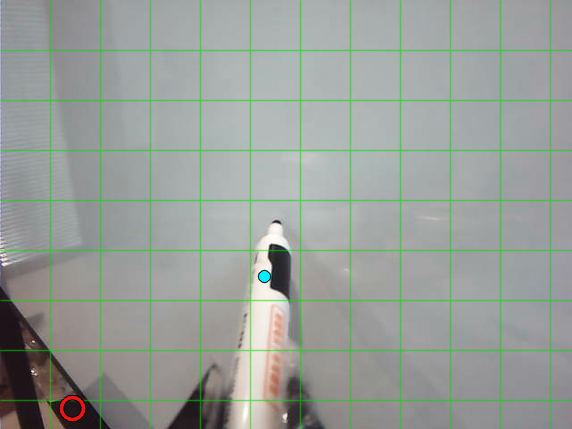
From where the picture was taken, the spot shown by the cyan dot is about 136 millimeters away.
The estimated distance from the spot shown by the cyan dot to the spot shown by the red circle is 502 millimeters.
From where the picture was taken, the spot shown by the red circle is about 503 millimeters away.
